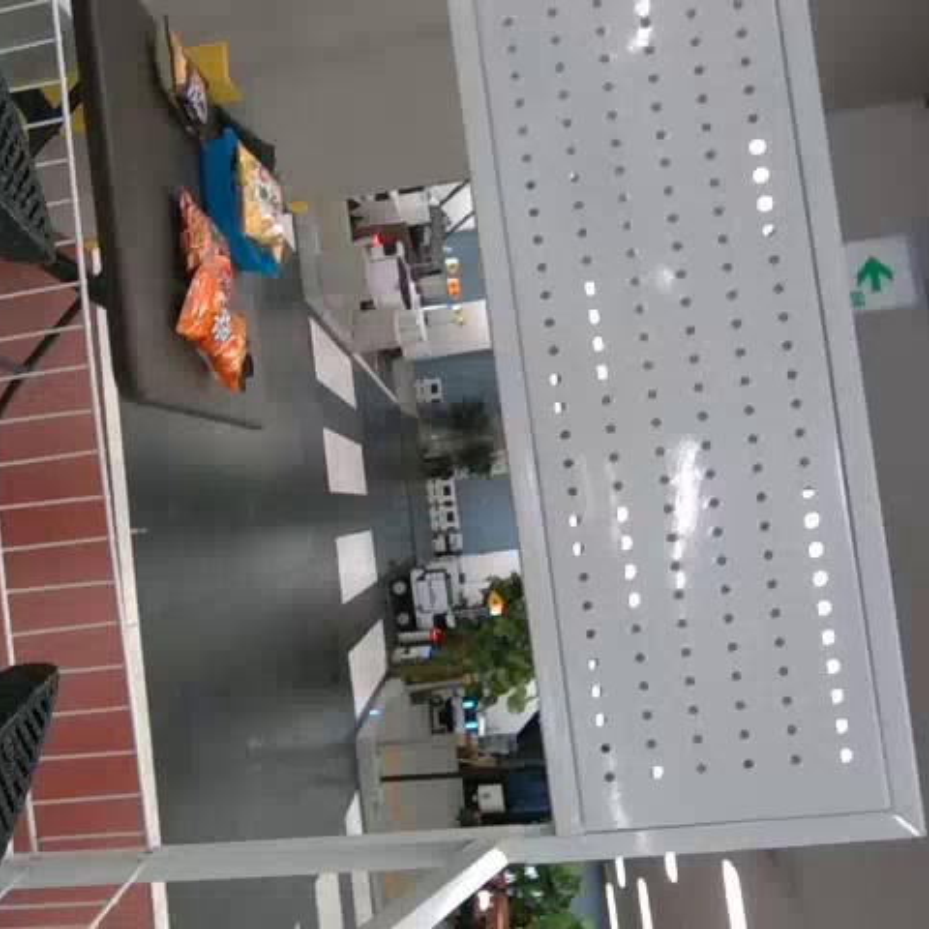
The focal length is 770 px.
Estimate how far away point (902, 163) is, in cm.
216.5
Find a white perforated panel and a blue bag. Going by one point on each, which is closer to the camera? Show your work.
White perforated panel: at (686, 424), depth: about 41.4 cm
Blue bag: at (248, 248), depth: about 167.4 cm
Depths: 41.4 < 167.4
Closer to the camera: white perforated panel
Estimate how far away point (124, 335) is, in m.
1.174
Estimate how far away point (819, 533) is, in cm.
40.4
